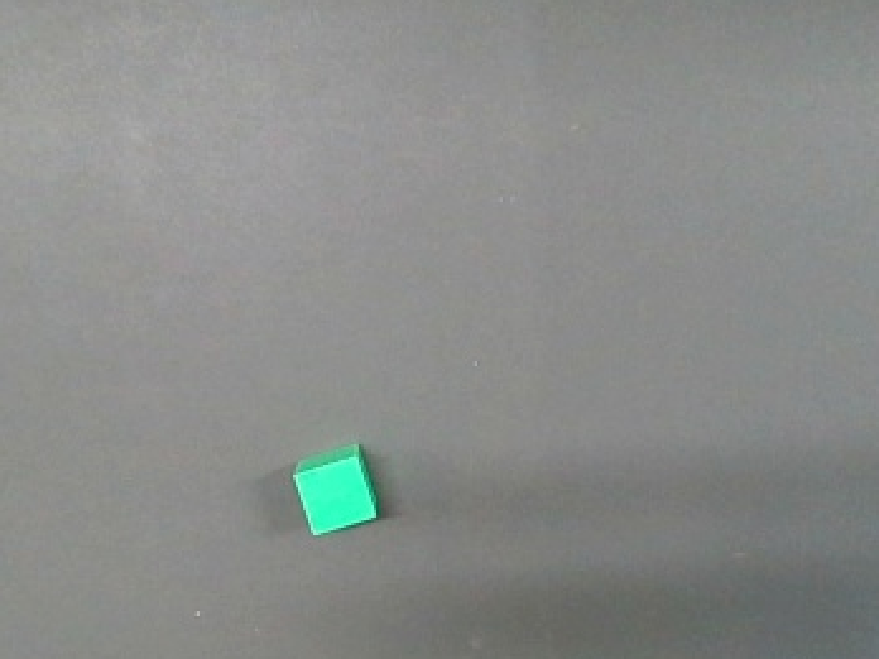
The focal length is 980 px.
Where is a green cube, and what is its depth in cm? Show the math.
Location: (329, 478)
Edges: (324, 452), (345, 525)
Size in the image = sqrt((345 - 324)^2 + (525 - 452)^2) = 76 px
True size ≈ 4.1 cm
Depth = focal length * true size / size in the image = 980 * 4.1 / 76 = 52.9 cm
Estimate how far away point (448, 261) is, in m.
0.536
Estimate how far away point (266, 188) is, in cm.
53.0
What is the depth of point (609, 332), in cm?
54.1
